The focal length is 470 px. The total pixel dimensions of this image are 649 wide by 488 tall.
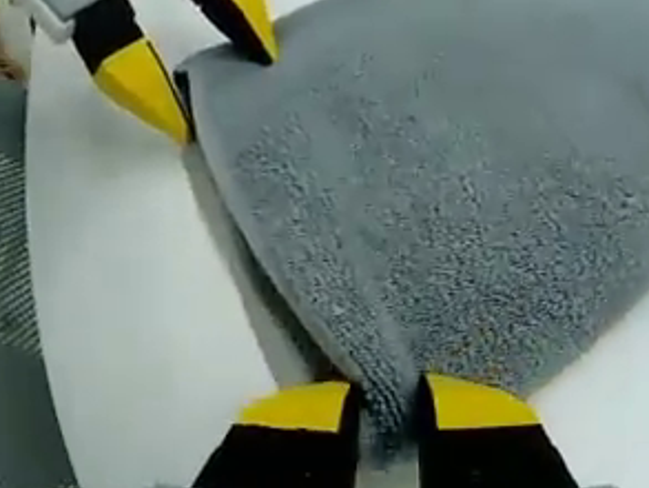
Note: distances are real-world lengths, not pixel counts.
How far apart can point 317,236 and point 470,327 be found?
5.8 centimetres

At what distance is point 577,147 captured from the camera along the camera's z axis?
0.16 m

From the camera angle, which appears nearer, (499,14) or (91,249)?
(91,249)

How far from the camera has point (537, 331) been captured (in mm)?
130

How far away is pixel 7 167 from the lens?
21.0 centimetres

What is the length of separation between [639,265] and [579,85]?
0.295ft

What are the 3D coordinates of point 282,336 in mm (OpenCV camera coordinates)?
(-14, 30, 152)

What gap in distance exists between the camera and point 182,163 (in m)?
0.20

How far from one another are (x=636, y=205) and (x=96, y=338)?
20.5 cm

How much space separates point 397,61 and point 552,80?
72 mm

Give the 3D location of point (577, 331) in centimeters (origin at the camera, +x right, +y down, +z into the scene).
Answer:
(7.7, 3.0, 12.9)

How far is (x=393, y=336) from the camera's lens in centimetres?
13.4

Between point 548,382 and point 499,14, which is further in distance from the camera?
point 499,14

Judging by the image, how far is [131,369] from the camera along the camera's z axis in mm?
152

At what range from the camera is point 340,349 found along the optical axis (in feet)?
0.43

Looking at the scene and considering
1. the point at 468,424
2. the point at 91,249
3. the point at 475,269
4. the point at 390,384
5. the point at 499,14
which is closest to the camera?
the point at 468,424

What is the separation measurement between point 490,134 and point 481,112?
1.3 cm

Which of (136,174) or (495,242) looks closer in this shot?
(495,242)

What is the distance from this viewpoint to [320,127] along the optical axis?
0.604 feet

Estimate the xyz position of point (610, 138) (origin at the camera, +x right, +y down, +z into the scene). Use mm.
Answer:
(114, -39, 160)

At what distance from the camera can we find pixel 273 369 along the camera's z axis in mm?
147

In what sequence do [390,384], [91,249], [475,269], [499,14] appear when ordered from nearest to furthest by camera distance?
[390,384]
[475,269]
[91,249]
[499,14]
